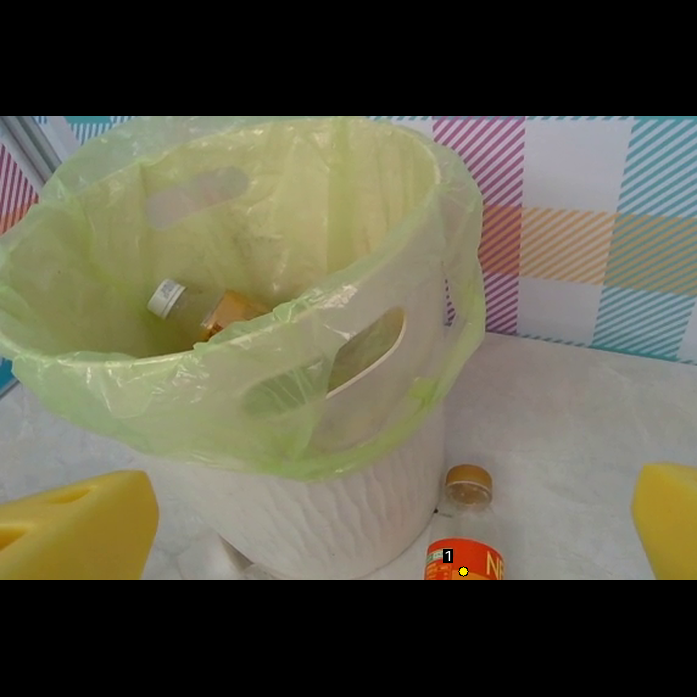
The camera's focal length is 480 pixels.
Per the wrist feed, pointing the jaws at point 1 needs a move down.
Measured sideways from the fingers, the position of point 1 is 5.4 cm right.
